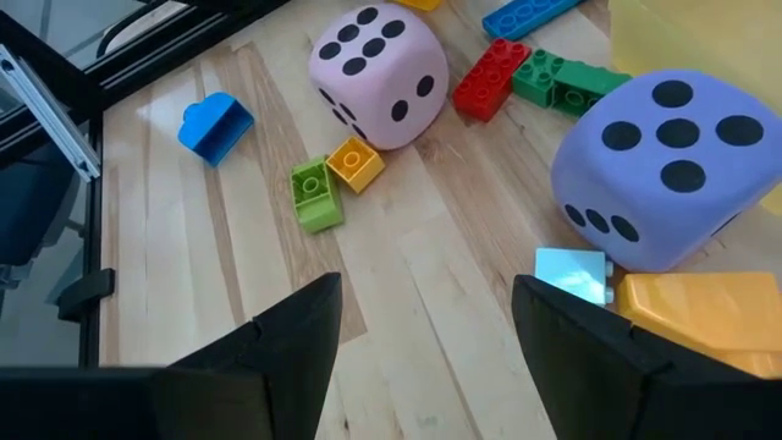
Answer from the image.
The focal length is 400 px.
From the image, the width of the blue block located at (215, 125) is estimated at 5.7 centimetres.
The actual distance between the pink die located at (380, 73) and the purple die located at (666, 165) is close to 17.4 centimetres.
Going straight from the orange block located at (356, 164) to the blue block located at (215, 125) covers 15.7 centimetres.
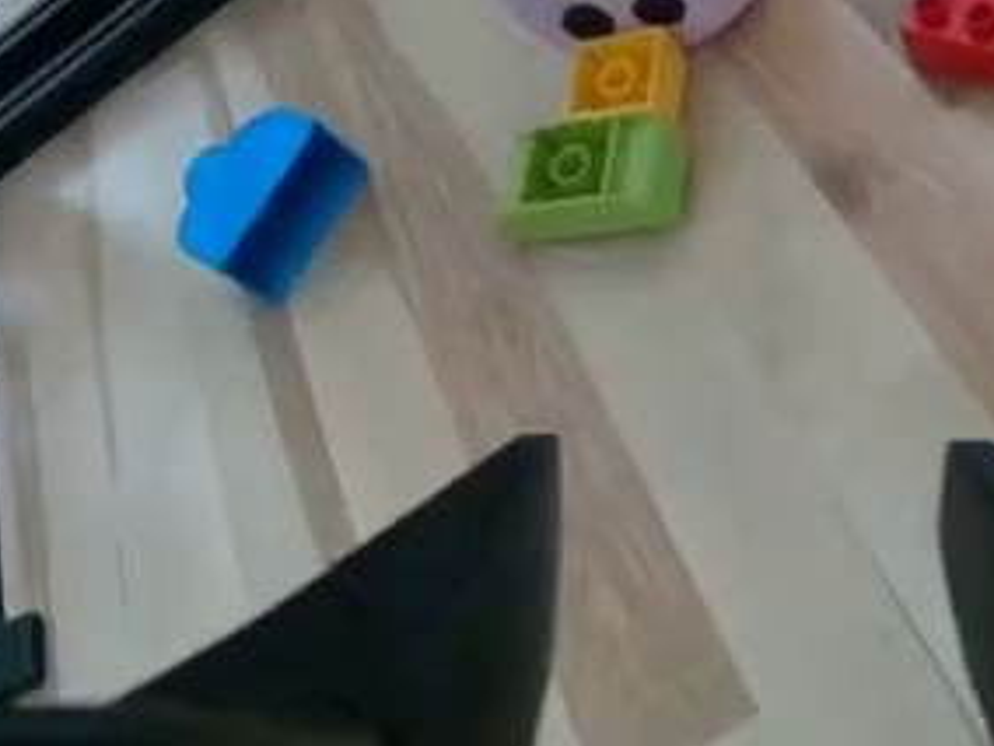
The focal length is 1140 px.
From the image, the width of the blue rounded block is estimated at 5.6 centimetres.
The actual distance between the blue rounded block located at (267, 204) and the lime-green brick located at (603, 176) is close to 13.2 centimetres.
